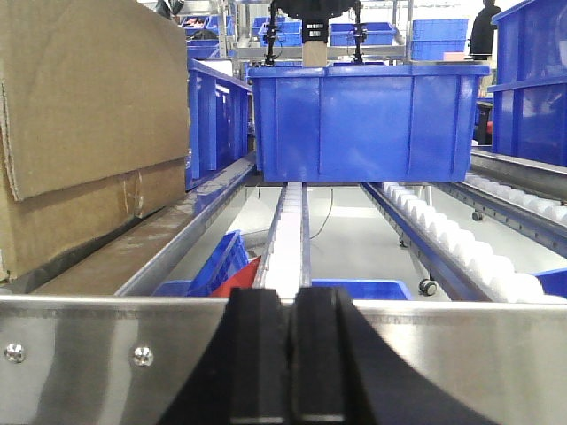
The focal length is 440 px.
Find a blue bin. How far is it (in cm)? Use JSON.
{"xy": [368, 119], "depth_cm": 66.3}
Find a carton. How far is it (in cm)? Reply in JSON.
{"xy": [84, 114], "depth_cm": 30.8}
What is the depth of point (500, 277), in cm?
29.7
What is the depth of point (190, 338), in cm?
19.7
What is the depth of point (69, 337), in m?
0.203
